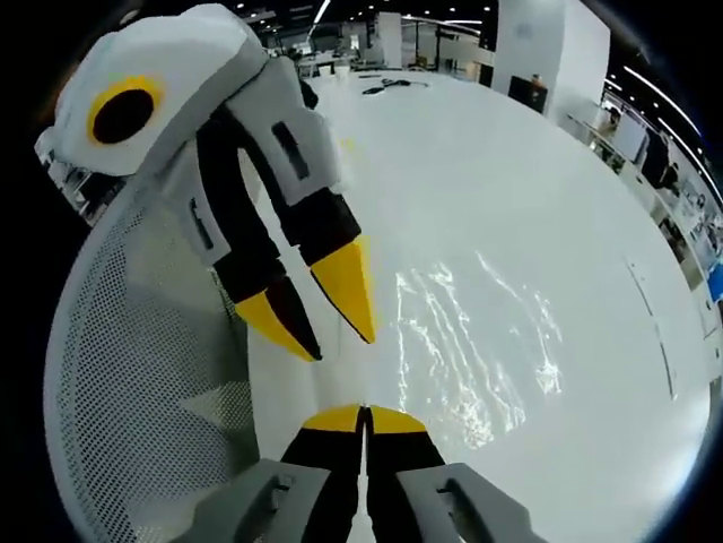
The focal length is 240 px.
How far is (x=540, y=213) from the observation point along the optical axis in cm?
26.6

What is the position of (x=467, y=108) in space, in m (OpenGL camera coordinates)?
(0.328, 0.570, -0.529)

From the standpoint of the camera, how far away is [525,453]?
4.98 inches

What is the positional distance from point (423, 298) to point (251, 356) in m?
0.160

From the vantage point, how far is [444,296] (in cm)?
20.6

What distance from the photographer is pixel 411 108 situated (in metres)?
0.496

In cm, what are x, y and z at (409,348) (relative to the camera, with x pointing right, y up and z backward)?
(3.8, -4.7, -18.4)

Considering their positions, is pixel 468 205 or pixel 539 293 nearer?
pixel 539 293

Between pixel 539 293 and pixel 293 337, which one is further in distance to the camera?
pixel 539 293

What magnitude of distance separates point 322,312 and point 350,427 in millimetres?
134

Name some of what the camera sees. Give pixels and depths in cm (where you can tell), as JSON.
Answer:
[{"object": "clear plastic zip bag", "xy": [475, 351]}, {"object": "white table", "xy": [497, 181], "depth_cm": 30.3}]

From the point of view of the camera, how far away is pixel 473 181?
0.985 ft

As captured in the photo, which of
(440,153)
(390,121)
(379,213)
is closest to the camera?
(379,213)

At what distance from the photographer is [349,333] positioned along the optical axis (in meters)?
0.193

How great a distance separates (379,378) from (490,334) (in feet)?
0.343

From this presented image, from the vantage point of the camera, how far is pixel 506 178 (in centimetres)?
31.0

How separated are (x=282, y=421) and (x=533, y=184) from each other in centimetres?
48.3

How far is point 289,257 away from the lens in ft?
0.783
